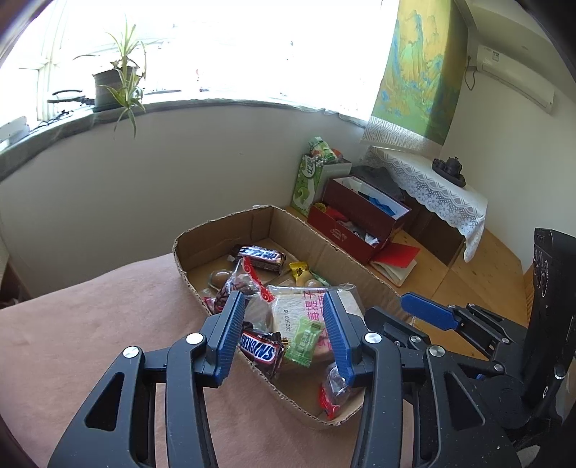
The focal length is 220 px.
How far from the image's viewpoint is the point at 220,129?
589 mm

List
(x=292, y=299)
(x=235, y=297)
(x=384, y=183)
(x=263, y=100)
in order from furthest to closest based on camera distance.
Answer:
(x=384, y=183), (x=263, y=100), (x=292, y=299), (x=235, y=297)

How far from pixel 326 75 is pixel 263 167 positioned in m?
1.324

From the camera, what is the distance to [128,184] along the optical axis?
1.645 ft

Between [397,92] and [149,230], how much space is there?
1.292 m

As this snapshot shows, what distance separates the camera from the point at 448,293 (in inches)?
27.79

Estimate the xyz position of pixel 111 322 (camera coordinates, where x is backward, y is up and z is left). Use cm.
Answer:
(-19.5, -10.1, 21.1)

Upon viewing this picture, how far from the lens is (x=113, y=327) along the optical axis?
0.630 feet

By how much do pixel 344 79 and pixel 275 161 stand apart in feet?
4.724

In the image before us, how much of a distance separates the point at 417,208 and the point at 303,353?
134.2cm

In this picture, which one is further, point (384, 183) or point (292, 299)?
point (384, 183)

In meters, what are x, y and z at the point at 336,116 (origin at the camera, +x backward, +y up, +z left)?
(-0.800, 0.508, -0.216)

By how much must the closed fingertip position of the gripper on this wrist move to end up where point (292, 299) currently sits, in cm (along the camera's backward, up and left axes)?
(-8.9, -2.6, -0.9)

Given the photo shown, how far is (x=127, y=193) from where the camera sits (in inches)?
20.19

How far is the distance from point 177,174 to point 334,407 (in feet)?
2.179

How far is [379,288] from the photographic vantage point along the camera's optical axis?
0.812 ft

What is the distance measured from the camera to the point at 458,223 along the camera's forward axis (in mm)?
754

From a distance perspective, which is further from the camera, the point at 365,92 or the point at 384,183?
the point at 365,92

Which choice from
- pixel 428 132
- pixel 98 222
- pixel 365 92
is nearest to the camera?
pixel 98 222

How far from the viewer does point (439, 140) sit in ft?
4.836

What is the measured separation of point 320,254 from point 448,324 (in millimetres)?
194

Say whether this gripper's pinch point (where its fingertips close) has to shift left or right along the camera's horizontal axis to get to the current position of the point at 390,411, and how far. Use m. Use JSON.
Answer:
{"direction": "right", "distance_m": 0.029}

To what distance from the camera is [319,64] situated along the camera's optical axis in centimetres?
132.3

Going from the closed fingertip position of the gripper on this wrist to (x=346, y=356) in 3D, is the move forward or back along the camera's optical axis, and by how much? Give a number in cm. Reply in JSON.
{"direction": "back", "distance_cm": 5.9}

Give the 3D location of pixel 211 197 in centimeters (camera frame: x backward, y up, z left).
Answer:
(-71.6, 14.1, 24.6)

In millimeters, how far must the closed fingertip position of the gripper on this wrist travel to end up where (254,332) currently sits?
86

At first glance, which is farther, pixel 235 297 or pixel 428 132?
pixel 428 132
